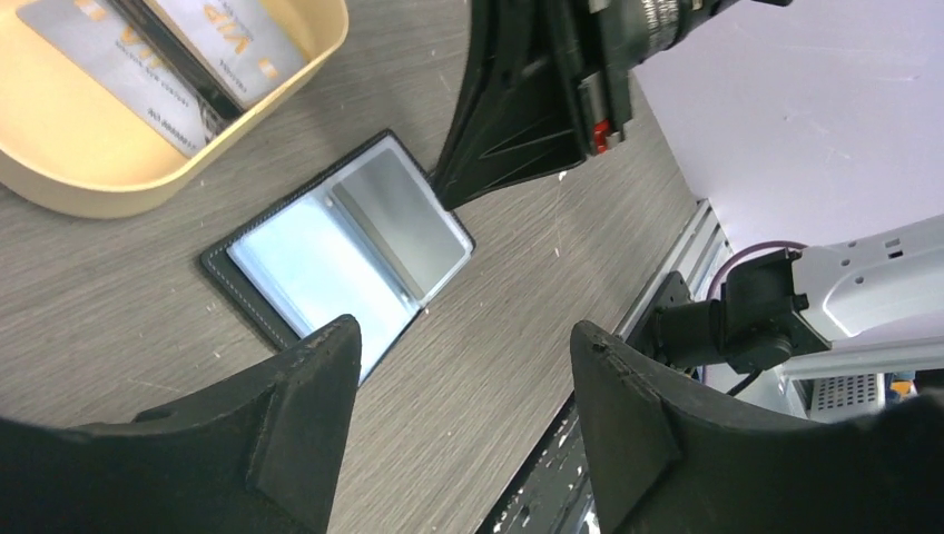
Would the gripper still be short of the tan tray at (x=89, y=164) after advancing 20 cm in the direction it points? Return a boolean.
False
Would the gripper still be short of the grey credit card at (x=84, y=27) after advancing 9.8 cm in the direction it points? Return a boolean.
True
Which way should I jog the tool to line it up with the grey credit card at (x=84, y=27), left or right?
I'd say left.
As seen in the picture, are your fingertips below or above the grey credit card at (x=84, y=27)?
In the picture, the fingertips are below the grey credit card at (x=84, y=27).
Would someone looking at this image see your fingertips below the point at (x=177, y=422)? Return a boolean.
False.
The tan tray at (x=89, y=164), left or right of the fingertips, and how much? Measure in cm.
16.2 cm left to line up with the tan tray at (x=89, y=164).
